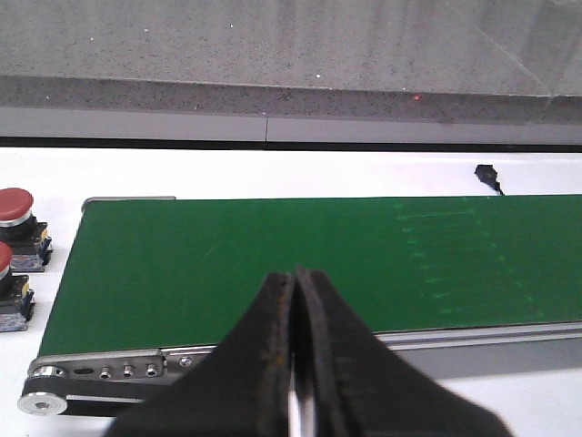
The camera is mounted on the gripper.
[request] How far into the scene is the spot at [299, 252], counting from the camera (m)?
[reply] about 0.376 meters
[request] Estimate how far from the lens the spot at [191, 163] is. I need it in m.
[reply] about 0.570 meters
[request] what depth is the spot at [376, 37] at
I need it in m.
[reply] about 0.701 meters
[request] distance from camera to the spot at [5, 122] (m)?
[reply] about 0.546 meters
